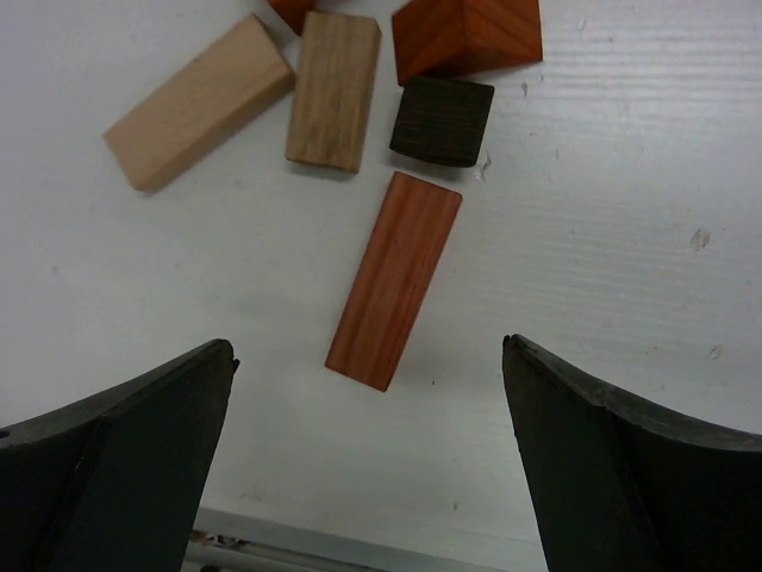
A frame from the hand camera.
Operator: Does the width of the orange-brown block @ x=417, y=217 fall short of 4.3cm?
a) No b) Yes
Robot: b) Yes
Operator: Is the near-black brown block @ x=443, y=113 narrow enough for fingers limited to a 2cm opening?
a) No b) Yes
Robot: a) No
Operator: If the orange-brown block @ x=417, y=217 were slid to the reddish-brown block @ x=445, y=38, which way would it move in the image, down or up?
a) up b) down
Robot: a) up
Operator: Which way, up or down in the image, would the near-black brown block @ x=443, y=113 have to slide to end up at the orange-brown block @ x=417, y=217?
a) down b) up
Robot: a) down
